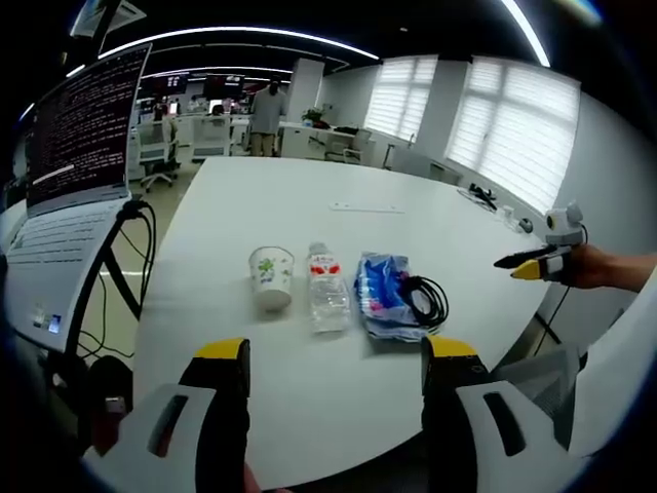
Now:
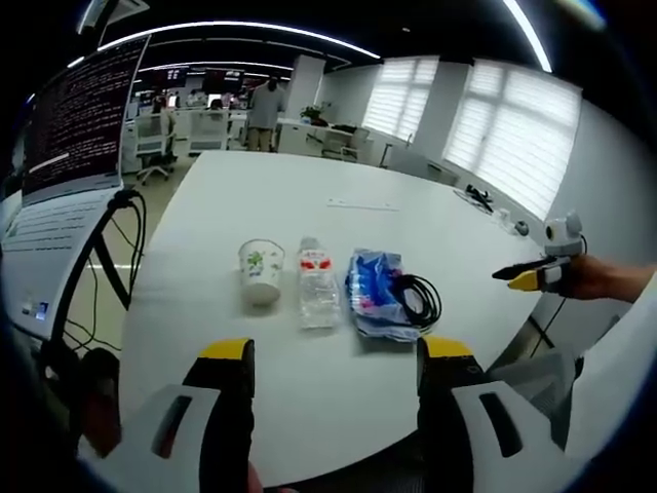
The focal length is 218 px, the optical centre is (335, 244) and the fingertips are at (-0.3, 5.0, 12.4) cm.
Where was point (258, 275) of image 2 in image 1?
[269, 282]
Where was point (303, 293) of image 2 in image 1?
[313, 298]
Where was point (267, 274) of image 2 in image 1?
[278, 280]
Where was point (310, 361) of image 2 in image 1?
[321, 364]
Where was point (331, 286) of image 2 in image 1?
[341, 290]
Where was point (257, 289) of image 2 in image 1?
[268, 295]
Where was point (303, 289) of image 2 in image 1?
[313, 294]
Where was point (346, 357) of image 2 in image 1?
[356, 360]
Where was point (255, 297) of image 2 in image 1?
[267, 303]
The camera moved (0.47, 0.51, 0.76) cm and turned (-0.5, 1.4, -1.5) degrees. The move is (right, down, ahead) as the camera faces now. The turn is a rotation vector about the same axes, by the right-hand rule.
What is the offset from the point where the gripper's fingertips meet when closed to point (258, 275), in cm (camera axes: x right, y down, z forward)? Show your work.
Same point in image 1: (269, 282)
Lens distortion: small
Corrected for the turn = (269, 282) rotated by (0.5, -1.4, 1.5) degrees = (262, 279)
Shift in x = 262 - 258 = 4 px, too small to triangulate
Depth ≈ 27.5 cm
Right of the camera ≈ -10.3 cm
Down from the camera ≈ 4.1 cm
Offset = (right, down, depth) - fingertips = (-10.3, 4.1, 27.5) - (-0.3, 5.0, 12.4) = (-10.0, -0.9, 15.1) cm
Is that point where the fingertips would close? no
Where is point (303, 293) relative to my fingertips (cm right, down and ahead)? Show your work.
Same point in image 1: (313, 298)
Lens distortion: small
Corrected for the turn = (313, 298) rotated by (0.5, -1.4, 1.5) degrees = (306, 295)
Shift in x = 306 - 303 = 3 px, too small to triangulate
Depth ≈ 31.2 cm
Right of the camera = (x - centre x) · depth / focal length = (303 - 335) · 31.2 / 218 = -4.6 cm
Down from the camera = (y - centre y) · depth / focal length = (293 - 244) · 31.2 / 218 = 7.0 cm
Offset = (right, down, depth) - fingertips = (-4.6, 7.0, 31.2) - (-0.3, 5.0, 12.4) = (-4.3, 2.0, 18.8) cm
Is that point where the fingertips would close? no
